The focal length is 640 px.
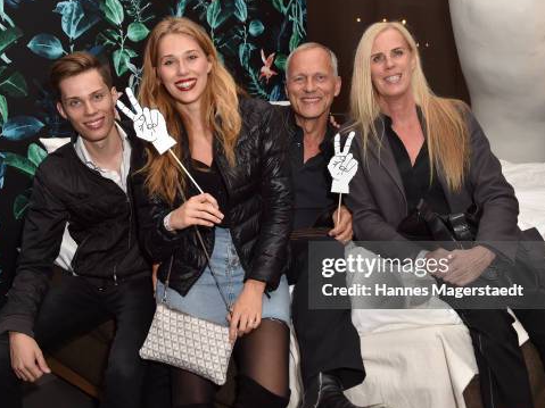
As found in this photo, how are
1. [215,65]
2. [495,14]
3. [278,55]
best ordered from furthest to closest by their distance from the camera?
[278,55] > [495,14] > [215,65]

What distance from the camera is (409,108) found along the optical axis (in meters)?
2.23

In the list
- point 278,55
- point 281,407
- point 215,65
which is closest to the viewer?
point 281,407

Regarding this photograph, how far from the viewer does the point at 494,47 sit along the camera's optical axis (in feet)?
11.8

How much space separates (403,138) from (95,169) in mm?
1042

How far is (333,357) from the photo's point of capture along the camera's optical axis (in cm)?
178

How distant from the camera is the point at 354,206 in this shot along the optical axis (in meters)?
2.17

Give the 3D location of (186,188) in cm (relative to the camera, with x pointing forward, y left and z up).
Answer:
(193, 26, 5)

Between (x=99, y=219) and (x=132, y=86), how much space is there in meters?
1.29

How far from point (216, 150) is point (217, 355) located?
1.99 feet

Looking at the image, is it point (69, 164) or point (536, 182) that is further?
point (536, 182)

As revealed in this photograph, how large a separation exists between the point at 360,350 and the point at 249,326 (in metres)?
0.32

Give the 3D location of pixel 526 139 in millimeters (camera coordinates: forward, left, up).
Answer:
(3812, -1482, 380)

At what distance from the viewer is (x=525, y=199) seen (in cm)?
269

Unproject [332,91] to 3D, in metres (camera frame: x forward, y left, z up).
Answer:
(2.55, -0.24, 0.45)

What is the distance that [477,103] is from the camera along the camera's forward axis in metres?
3.88

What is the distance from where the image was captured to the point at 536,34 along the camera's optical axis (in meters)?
3.52

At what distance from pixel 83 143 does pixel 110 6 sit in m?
1.22

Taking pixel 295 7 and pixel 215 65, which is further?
pixel 295 7

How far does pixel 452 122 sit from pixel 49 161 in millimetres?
1347

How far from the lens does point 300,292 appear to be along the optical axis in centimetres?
193

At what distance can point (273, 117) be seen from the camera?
2.01 metres

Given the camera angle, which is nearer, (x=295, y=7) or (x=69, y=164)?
(x=69, y=164)
